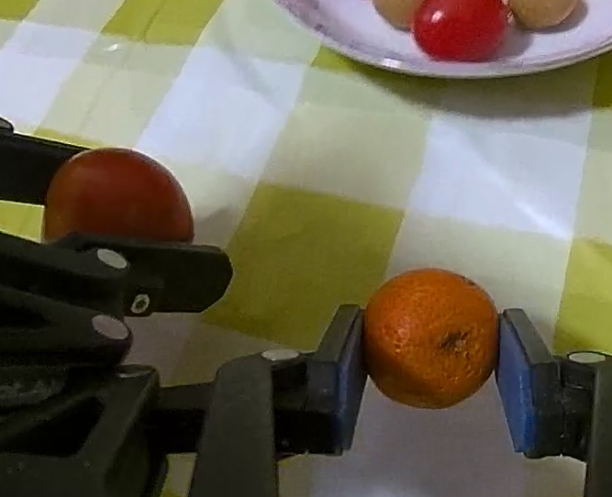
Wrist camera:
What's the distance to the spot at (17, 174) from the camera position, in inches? The depth is 7.2 in.
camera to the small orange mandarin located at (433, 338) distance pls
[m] 0.133 m or so.
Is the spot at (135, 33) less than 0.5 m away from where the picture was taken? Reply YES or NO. YES
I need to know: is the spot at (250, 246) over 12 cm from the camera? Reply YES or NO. YES
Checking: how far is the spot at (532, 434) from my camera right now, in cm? About 9.8 cm.
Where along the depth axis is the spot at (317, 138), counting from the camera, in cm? The spot at (317, 138) sits about 25.4 cm away.
